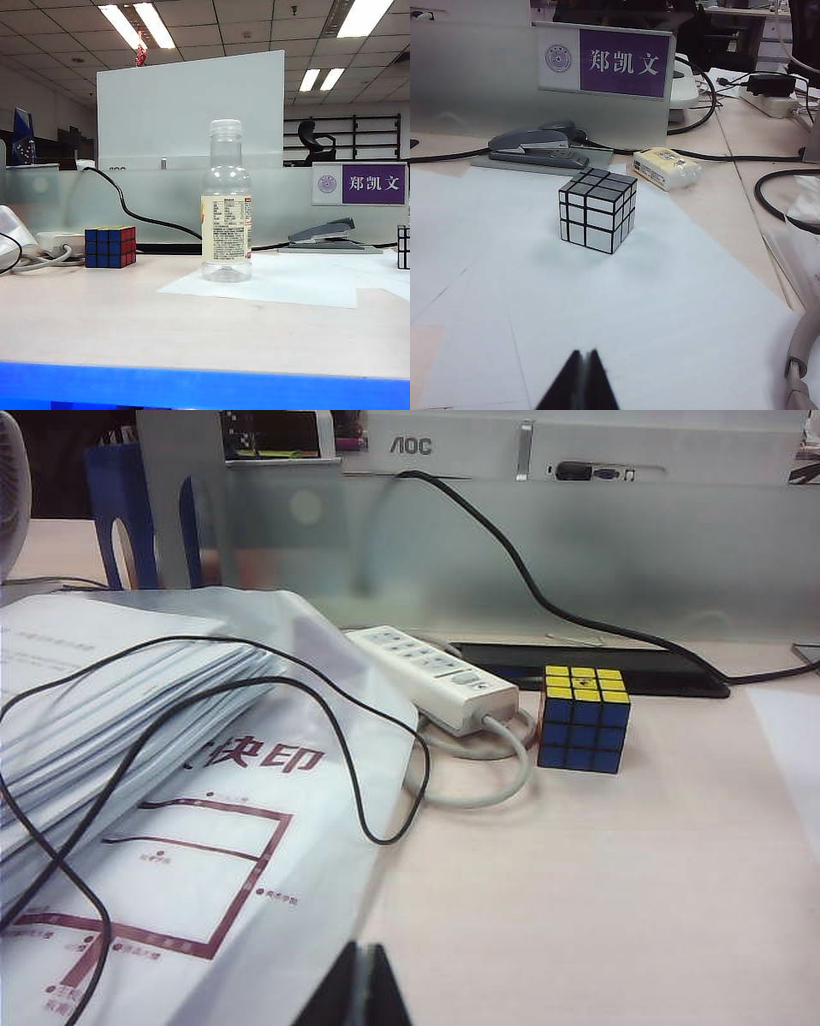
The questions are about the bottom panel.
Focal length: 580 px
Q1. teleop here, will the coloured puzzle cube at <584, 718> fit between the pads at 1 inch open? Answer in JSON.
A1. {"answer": false}

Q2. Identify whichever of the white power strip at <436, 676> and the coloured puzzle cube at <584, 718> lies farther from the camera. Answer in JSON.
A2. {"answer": "white power strip"}

